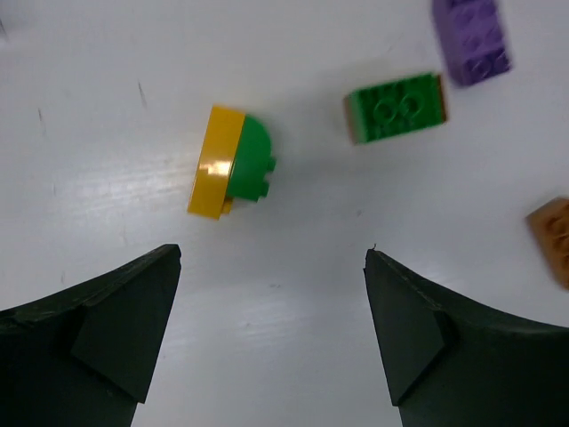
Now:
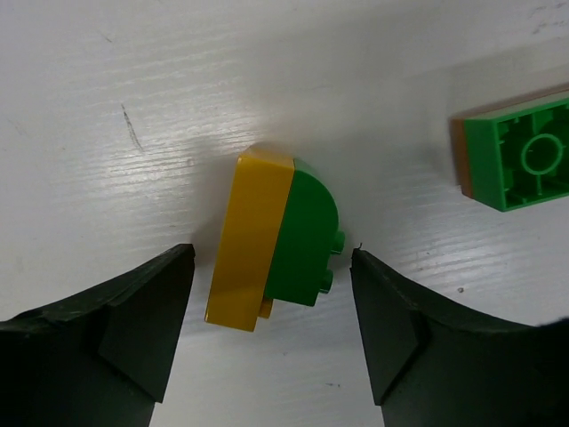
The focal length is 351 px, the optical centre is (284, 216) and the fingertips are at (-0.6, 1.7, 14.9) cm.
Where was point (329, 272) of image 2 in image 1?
[266, 182]
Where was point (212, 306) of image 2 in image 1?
[191, 202]
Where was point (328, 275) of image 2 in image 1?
[265, 184]
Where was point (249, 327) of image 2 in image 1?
[215, 216]
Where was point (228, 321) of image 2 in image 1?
[201, 212]
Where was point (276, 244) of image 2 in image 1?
[233, 161]
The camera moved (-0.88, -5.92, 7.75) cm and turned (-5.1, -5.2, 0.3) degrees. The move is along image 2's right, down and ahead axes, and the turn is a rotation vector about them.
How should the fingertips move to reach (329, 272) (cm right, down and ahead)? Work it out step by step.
In image 1: (266, 182)
Lens distortion: small
With the camera's turn undone = (266, 182) rotated by (5.1, 5.2, -0.3) degrees = (298, 150)
Shift in y = 150 - 272 = -122 px
Pixels from centre = 150 - 216 = -66 px
Depth = (focal length * move down - pixels from centre * move ahead) / shift = (351 * (-5.92) - (-66) * 7.75) / (-122) = (-2077.92 - (-511.5)) / (-122) = -1566.42 / (-122) = 12.8 cm
Right of the camera = (x - centre x) * depth / focal length = (329 - 284) * 12.8 / 351 = 1.6 cm
Down from the camera = (y - centre y) * depth / focal length = (272 - 216) * 12.8 / 351 = 2.0 cm
Offset = (right, down, depth) - fingertips = (1.6, 2.0, 12.8) - (-0.6, 1.7, 14.9) = (2.2, 0.3, -2.1) cm
Would the fingertips close on that exact spot? maybe
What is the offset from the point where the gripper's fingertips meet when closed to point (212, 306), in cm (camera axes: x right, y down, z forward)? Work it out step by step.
In image 1: (191, 202)
Lens distortion: small
With the camera's turn undone = (191, 202) rotated by (5.1, 5.2, -0.3) degrees = (224, 171)
Shift in y = 171 - 306 = -135 px
Pixels from centre = 171 - 216 = -45 px
Depth = (focal length * move down - pixels from centre * move ahead) / shift = (351 * (-5.92) - (-45) * 7.75) / (-135) = (-2077.92 - (-348.75)) / (-135) = -1729.17 / (-135) = 12.8 cm
Right of the camera = (x - centre x) * depth / focal length = (212 - 284) * 12.8 / 351 = -2.6 cm
Down from the camera = (y - centre y) * depth / focal length = (306 - 216) * 12.8 / 351 = 3.3 cm
Offset = (right, down, depth) - fingertips = (-2.6, 3.3, 12.8) - (-0.6, 1.7, 14.9) = (-2.0, 1.6, -2.1) cm
Would the fingertips close on that exact spot? maybe
